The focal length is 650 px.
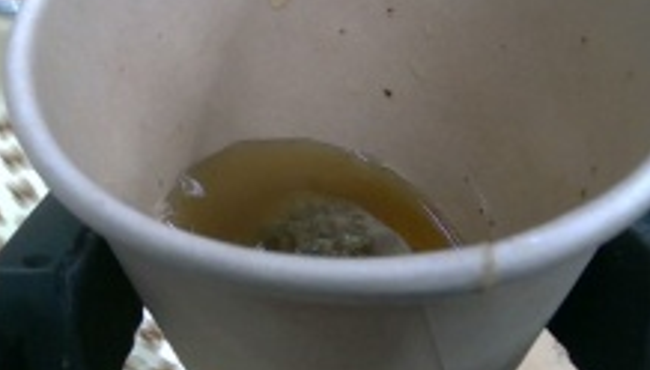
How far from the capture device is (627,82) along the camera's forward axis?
0.251 feet

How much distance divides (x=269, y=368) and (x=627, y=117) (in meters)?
0.05

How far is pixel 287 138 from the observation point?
0.431ft

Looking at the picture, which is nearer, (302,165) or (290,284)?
(290,284)

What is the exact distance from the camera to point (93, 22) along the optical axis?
7.9cm

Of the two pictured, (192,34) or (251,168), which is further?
(251,168)

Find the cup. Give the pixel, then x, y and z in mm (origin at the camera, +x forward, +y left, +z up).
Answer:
(368, 129), at (131, -8, 11)

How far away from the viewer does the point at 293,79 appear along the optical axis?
120mm

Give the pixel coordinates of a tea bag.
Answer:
(326, 228)

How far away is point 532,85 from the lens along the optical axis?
94 millimetres

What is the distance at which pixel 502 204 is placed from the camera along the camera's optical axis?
112 mm

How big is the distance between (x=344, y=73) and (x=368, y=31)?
11 mm

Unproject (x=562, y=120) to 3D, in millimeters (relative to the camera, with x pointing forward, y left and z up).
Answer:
(90, -32, 9)

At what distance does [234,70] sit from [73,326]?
56mm

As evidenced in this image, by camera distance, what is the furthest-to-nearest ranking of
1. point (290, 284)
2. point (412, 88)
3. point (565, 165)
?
point (412, 88), point (565, 165), point (290, 284)

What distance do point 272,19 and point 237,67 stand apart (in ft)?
0.04

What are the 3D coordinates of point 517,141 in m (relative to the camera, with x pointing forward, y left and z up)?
(0.101, -0.029, 0.007)

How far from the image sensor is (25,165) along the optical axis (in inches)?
6.89

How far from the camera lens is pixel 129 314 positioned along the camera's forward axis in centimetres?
8.6
